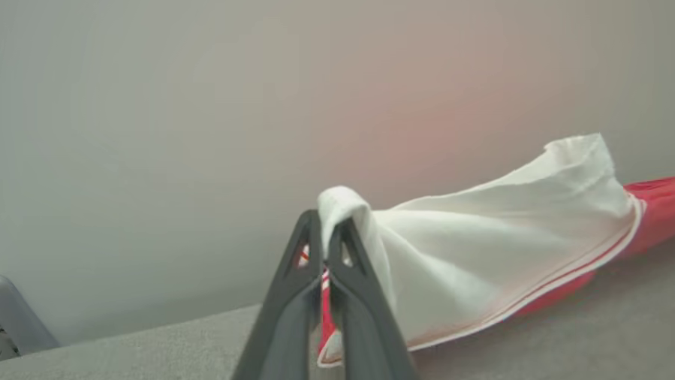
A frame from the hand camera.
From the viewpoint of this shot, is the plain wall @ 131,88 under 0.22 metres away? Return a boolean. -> false
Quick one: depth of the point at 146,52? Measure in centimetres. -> 33.6 centimetres
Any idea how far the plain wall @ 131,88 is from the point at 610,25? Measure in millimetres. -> 500 millimetres
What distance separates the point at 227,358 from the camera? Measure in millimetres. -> 221 millimetres
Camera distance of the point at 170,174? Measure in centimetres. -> 39.6 centimetres
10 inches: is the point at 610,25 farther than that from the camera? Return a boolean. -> true
